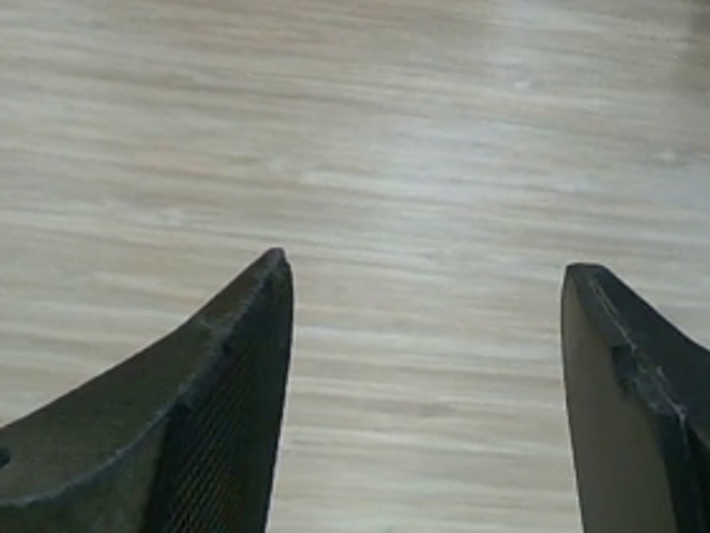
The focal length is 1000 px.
> Depth reading at the spot at pixel 685,142 (cm)? Leave out the unit.
27.6
> How far off is the spot at pixel 289,132 from whoever took this picture (cm)? Leave out the unit.
27.5
> Tell me the distance from the viewpoint to the spot at pixel 332,253. Report lengths in cm. Leave out the unit.
29.1
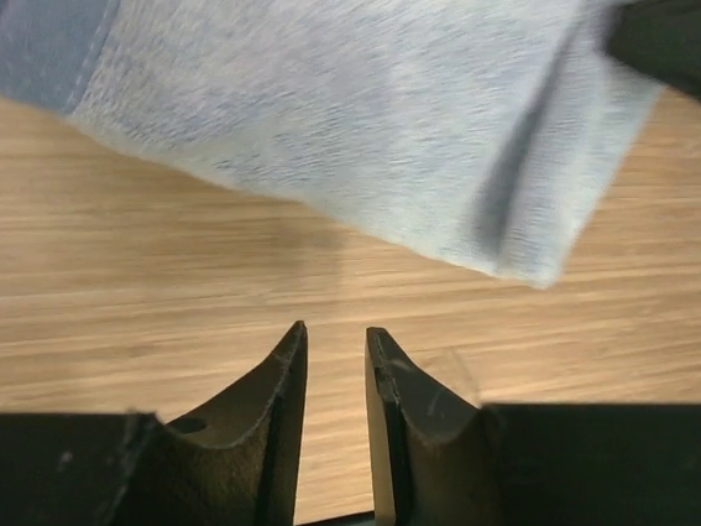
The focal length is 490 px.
> Depth reading at the spot at pixel 271,500 (cm)? Leave out the unit.
6.8
> How far off is the spot at pixel 66,375 from whoever took this picture (cm)? Leave out the unit.
16.7
> Tell me the distance from the viewpoint to the spot at pixel 466,359. Report lengths in cm. Leave out the unit.
21.9
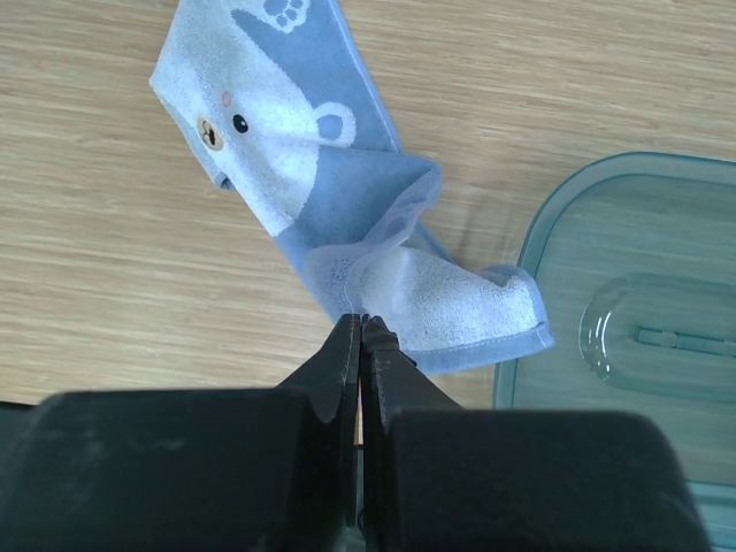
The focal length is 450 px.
> Depth reading at the spot at pixel 206,171 (cm)? Leave out the unit.
34.8
> How far off is the spot at pixel 123,283 from whoever took this picture (cm)? Leave out the unit.
35.5
> Tell me the distance from the viewpoint to the spot at pixel 267,331. Report lengths in cm. Leave out the unit.
36.1
